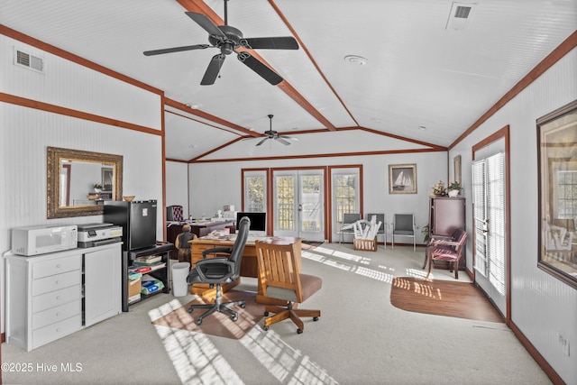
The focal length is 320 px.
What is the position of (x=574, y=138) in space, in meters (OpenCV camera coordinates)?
(1.91, -0.36, 2.10)

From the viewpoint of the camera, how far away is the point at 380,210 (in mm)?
8242

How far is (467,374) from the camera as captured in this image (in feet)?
8.24

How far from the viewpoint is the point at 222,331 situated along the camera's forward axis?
3.31 meters

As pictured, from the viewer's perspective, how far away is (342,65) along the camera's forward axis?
3855 millimetres

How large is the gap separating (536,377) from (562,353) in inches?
13.2

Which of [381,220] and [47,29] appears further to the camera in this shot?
[381,220]

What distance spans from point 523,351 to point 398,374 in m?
1.30

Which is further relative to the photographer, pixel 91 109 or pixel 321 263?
pixel 321 263

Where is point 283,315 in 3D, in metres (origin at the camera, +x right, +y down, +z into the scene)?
(-0.05, 1.32, 3.41)

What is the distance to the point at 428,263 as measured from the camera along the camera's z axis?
18.2 feet

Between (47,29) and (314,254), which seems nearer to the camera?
(47,29)

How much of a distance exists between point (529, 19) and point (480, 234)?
340 cm

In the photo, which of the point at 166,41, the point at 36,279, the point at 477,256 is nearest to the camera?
the point at 36,279

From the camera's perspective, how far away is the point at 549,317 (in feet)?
8.16

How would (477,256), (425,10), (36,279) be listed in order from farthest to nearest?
1. (477,256)
2. (36,279)
3. (425,10)

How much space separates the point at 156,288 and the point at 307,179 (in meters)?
5.40

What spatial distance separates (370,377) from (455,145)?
5.67 meters

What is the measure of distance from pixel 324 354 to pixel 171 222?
5211 mm

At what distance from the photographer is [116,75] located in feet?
14.1

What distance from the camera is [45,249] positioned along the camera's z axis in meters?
3.11

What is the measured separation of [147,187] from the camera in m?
4.82

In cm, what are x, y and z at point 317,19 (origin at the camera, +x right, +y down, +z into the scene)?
(26, -156, 284)
